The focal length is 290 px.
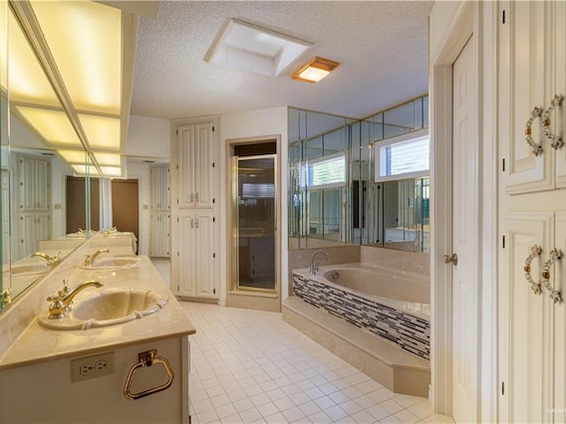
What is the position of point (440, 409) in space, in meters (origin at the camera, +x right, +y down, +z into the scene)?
(0.98, 1.23, 1.82)

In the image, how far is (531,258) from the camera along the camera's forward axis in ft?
2.80

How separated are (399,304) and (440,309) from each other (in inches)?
25.3

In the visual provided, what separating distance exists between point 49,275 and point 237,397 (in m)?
1.40

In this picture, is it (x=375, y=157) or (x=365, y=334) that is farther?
(x=375, y=157)

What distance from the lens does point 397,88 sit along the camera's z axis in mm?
3101

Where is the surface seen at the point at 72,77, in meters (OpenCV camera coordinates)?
(-1.21, -0.77, 1.69)

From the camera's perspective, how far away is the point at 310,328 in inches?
117

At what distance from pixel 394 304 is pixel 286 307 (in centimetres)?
140

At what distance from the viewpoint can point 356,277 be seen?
3773 millimetres

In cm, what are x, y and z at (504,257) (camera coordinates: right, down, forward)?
(78, 16, 103)

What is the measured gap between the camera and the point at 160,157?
13.9 ft

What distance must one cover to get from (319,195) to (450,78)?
8.01 feet

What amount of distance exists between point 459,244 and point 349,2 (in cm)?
162

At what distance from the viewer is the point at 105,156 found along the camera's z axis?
337 centimetres

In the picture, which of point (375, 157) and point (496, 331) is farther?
point (375, 157)

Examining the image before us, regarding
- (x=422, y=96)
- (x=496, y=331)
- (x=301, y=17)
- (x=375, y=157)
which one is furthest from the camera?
(x=375, y=157)

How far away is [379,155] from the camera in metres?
3.89

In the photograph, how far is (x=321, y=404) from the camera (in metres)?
1.94

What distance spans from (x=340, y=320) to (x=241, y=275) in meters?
1.72

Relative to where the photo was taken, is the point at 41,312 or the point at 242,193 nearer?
the point at 41,312

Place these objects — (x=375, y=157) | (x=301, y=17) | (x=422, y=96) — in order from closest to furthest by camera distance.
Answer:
1. (x=301, y=17)
2. (x=422, y=96)
3. (x=375, y=157)

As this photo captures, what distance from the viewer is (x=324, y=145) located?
13.5 ft
